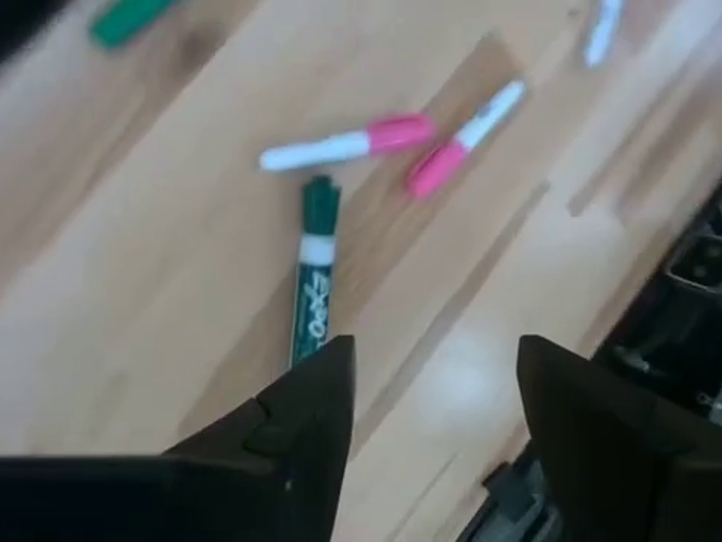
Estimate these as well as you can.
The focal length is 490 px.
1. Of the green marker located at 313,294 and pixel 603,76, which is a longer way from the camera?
Pixel 603,76.
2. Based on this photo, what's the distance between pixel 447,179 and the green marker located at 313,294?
97 mm.
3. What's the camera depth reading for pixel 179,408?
238 mm.
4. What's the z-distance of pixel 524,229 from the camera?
296 mm.
